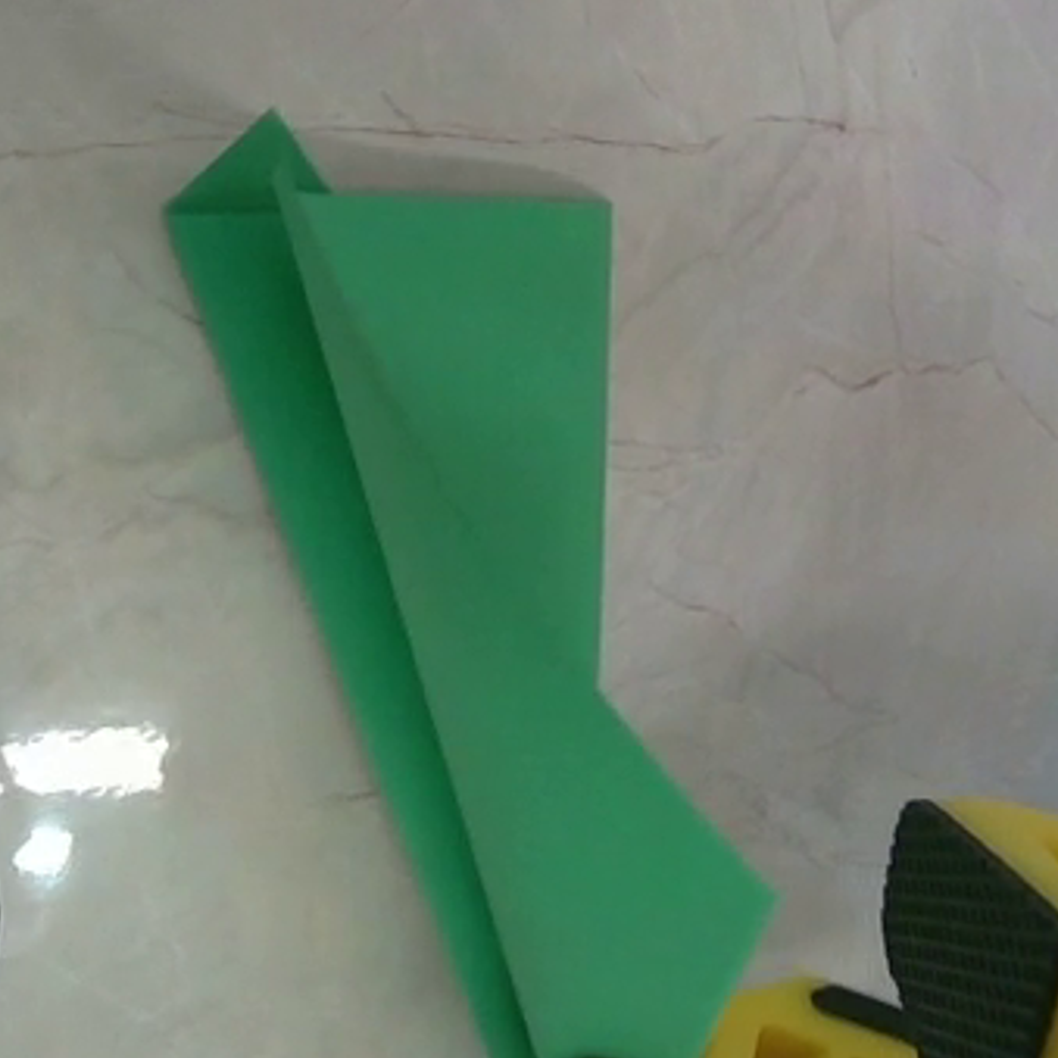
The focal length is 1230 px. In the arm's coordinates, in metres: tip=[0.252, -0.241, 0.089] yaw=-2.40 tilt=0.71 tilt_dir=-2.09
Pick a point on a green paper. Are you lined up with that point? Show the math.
Green paper: at (413, 347)
Spot straight below the gripper: (46, 575)
Error right in the picture ≈ 0.053 m
Error up in the picture ≈ 0.021 m
Picture right, in the arm's axes = (cos(yaw), sin(yaw)) = (cos(-2.40), sin(-2.40)) = (-0.737, -0.675)
Picture up, in the arm's axes = (-sin(yaw), cos(yaw)) = (0.675, -0.737)
Move = error right × picture right + error up × picture up = 0.053 × (-0.737, -0.675) + 0.021 × (0.675, -0.737) = (-0.025, -0.051) m
New position = tip + move = (0.252, -0.241) + (-0.025, -0.051) = (0.227, -0.292) m
Length of the move = √((-0.025)² + (-0.051)²) = 0.057 m
Lined up (within 0.02 m)? 0.057 ≥ 0.02, so no
